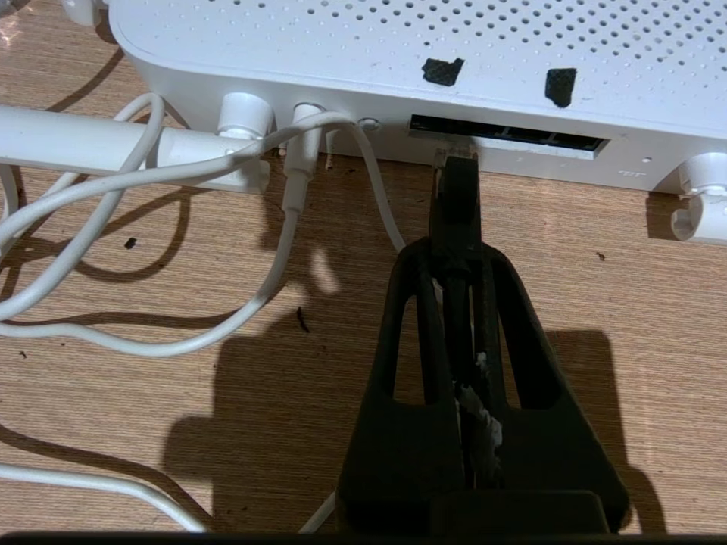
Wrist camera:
the point at (474, 150) distance to camera: 14.2 centimetres
the point at (201, 216) camera range: 15.1 centimetres
farther of the point at (580, 443) and the point at (255, 495): the point at (255, 495)
measured depth of the point at (67, 144): 13.0 centimetres
distance the point at (474, 150) to the point at (201, 216): 8.2 centimetres
viewer distance to the point at (281, 70): 12.4 centimetres
estimated 3D distance, the point at (580, 443) to the point at (67, 144): 13.4 centimetres
range to the point at (246, 77): 12.5 centimetres
